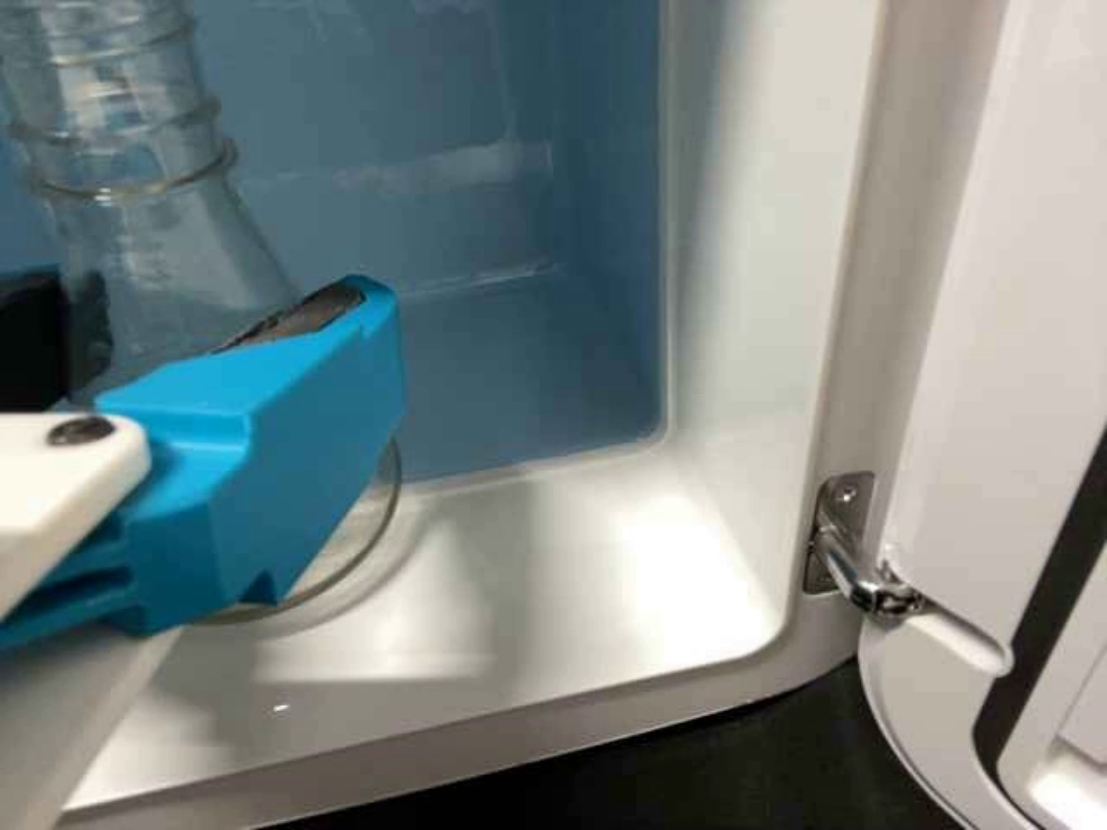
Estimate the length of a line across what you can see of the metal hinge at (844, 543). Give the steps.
Real span ≈ 2.7 cm
Edge pixels: (821, 487), (873, 614)
Span in pixels = √((873 − 821)² + (614 − 487)²) = 137 px
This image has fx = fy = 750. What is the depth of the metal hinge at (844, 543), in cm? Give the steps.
Depth = focal length × real span ÷ span in pixels = 750 × 2.7 ÷ 137 = 14.8 cm
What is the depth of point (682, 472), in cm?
23.2
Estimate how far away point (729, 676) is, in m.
0.189
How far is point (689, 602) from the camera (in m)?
0.197
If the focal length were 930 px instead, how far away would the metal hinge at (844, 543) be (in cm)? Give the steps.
Depth = focal length × real span ÷ span in pixels = 930 × 2.7 ÷ 137 = 18.3 cm
